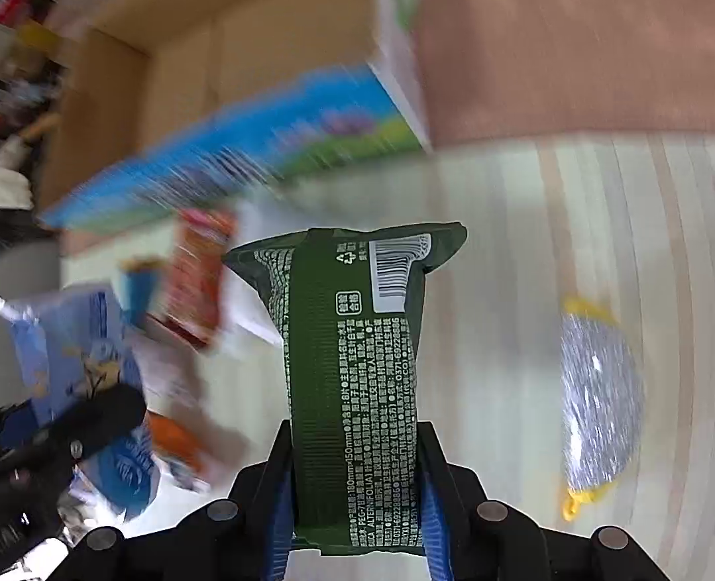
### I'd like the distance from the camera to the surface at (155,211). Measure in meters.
0.339 m, roughly.

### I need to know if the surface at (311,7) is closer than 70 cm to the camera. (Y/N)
Y

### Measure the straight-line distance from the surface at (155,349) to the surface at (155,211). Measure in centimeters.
Looks like 12.6 cm.

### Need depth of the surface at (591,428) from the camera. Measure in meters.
0.205 m from the camera.

